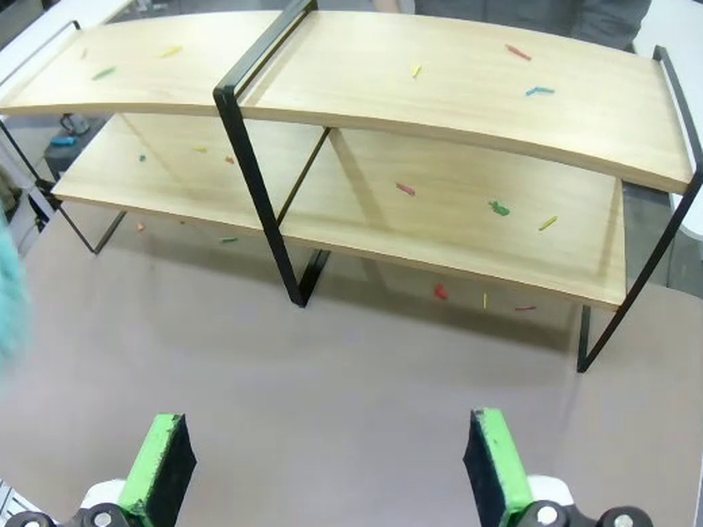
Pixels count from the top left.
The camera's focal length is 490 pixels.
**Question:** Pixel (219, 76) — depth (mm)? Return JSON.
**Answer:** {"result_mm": 451}

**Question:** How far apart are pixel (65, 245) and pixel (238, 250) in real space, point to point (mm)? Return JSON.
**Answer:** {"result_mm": 365}

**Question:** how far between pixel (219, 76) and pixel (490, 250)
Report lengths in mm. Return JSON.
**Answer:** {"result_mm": 331}

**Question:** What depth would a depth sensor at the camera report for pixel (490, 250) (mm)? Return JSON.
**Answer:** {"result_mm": 509}

